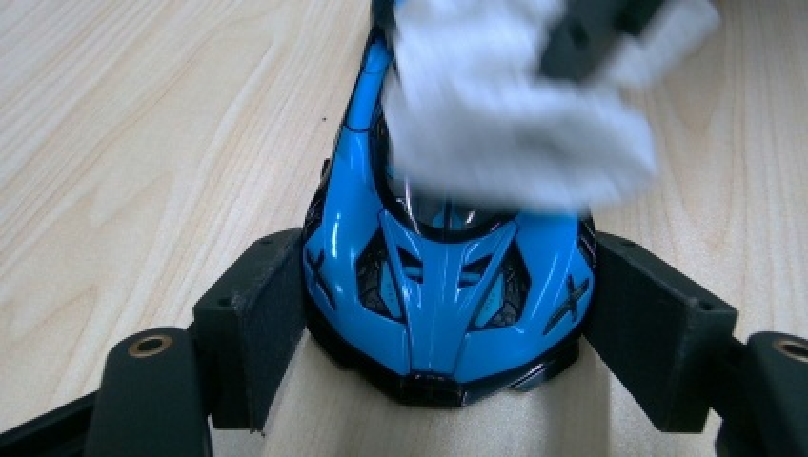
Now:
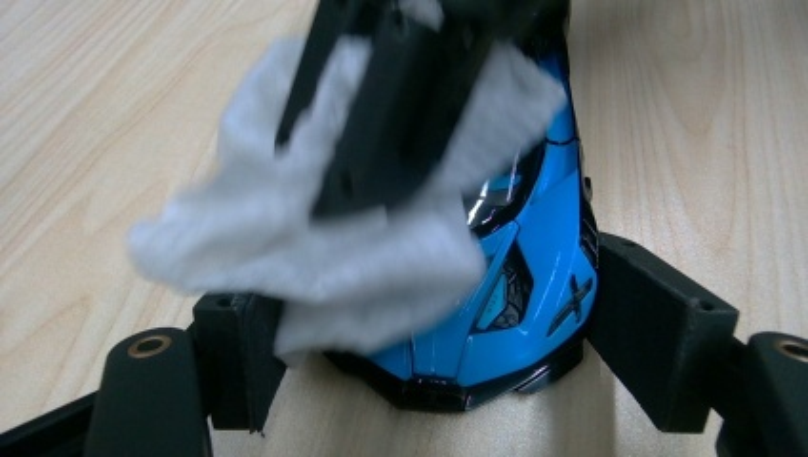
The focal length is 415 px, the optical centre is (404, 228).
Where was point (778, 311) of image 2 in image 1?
[771, 304]
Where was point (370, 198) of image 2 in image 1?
moved
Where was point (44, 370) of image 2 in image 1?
[54, 358]
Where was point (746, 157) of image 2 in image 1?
[743, 152]
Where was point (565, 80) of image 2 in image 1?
hidden
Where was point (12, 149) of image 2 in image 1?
[19, 141]
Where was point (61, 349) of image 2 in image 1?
[70, 337]
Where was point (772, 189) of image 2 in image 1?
[769, 185]
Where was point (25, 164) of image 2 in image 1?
[32, 157]
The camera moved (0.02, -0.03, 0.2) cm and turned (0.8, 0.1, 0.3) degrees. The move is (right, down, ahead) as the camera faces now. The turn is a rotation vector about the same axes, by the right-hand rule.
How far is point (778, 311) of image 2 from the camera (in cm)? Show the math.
In image 1: (771, 304)
Lens distortion: small
Corrected for the turn = (771, 304) rotated by (-0.8, -0.1, -0.3) degrees = (771, 308)
Parallax in x = 771 - 778 = -7 px, too small to triangulate
Depth ≈ 10.4 cm
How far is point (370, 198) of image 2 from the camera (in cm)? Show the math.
In image 1: it moved, so can't triangulate
Depth ≈ 6.7 cm
